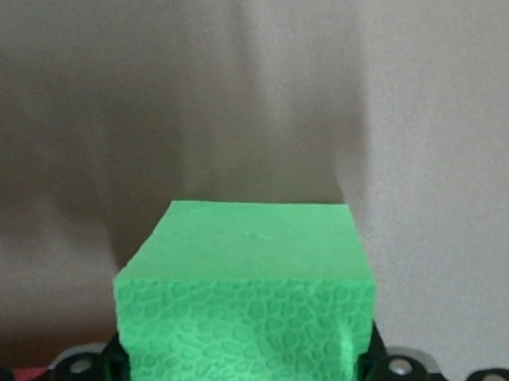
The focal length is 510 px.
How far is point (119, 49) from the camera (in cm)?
15.3
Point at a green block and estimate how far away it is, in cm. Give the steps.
Pixel: (245, 300)
Opposite edges: (119, 327), (370, 327)
Size in the image = 370 - 119 = 251 px
Real size ≈ 5.9 cm
Distance = focal length * real size / size in the image = 510 * 5.9 / 251 = 12.0 cm
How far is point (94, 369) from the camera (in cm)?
11.3
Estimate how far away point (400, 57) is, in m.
0.164
